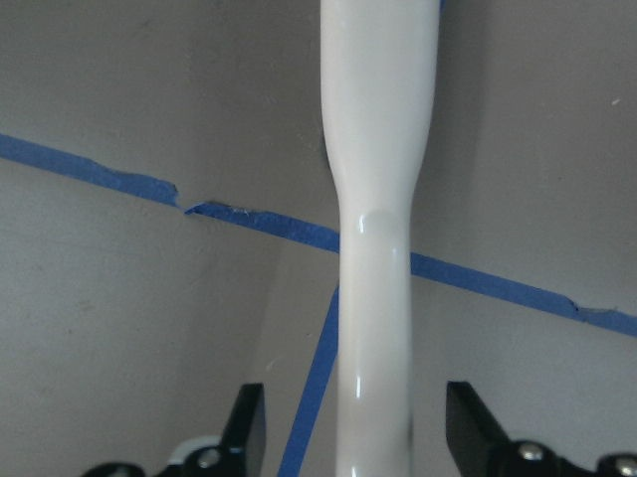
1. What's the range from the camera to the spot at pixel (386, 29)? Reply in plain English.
About 0.148 m from the camera.
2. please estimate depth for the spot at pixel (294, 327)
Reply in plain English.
Somewhere near 0.211 m.
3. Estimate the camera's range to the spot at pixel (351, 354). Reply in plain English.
Maybe 0.156 m.
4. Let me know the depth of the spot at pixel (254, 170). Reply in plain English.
About 0.201 m from the camera.
